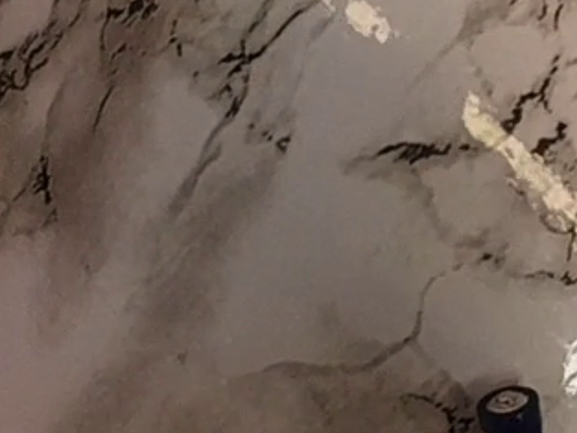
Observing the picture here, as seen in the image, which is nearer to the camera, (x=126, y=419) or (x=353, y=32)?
(x=353, y=32)

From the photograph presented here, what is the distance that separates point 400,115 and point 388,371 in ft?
0.137

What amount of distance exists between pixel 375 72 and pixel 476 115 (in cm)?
1.7

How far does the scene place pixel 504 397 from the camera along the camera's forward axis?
0.309ft

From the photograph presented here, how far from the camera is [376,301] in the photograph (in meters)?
0.098

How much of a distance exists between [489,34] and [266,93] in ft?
0.115

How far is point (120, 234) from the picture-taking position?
0.341ft

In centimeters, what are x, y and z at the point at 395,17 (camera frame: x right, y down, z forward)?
(1.5, -3.0, 8.9)

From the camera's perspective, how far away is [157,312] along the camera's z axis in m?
0.105

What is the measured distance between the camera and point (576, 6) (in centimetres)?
8.3

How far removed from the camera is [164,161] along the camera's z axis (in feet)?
0.328

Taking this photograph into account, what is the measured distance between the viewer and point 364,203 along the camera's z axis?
0.312 feet

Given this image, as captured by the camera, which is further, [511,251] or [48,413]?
[48,413]

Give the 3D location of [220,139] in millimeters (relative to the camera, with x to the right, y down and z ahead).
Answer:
(-11, -12, 97)

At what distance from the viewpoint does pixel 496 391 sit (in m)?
0.096

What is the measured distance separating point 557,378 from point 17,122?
0.103 metres

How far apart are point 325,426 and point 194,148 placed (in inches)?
2.03

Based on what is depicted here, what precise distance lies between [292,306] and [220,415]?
25 mm

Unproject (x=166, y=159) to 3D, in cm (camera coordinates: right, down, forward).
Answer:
(-2.0, -0.9, 10.0)

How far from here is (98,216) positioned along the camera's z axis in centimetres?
10.4
